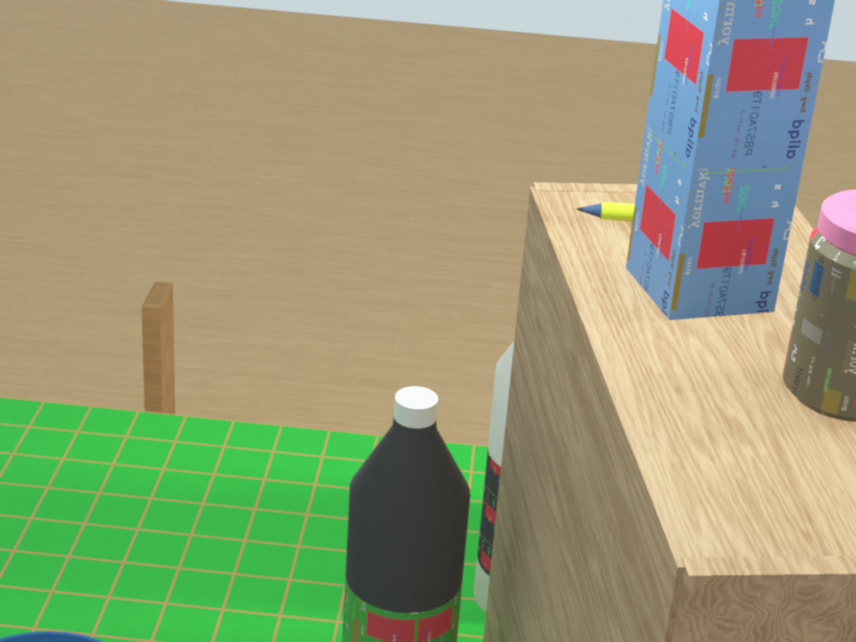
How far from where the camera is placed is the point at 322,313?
3.585m

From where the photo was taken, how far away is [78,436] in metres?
1.565

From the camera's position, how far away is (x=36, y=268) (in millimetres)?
3692

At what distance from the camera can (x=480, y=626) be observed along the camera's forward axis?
1.344 m

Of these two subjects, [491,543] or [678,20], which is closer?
[678,20]

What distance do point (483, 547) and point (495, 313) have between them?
7.582 feet

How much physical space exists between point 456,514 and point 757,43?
1.344 feet

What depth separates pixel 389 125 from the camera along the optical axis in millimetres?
4662

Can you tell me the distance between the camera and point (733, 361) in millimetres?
890

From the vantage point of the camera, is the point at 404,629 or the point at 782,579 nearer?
the point at 782,579

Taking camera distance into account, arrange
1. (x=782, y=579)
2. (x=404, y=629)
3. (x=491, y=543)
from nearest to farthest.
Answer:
1. (x=782, y=579)
2. (x=404, y=629)
3. (x=491, y=543)

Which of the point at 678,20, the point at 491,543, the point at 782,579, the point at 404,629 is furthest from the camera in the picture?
the point at 491,543

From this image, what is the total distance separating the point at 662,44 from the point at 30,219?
3.235 m

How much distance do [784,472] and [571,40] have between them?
4.850 m

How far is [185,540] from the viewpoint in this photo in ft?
4.677

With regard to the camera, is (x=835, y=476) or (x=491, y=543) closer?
(x=835, y=476)

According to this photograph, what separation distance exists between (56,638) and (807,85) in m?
0.728

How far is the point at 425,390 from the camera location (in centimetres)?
108.6

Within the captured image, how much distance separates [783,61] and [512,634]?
495 millimetres

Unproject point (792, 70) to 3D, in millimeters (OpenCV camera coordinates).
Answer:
(206, -141, 868)

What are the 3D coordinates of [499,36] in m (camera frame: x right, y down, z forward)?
(0.256, -1.018, 5.496)

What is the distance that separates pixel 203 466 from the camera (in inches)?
60.33

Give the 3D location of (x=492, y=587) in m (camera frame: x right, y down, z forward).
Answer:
(0.052, 0.216, 1.245)
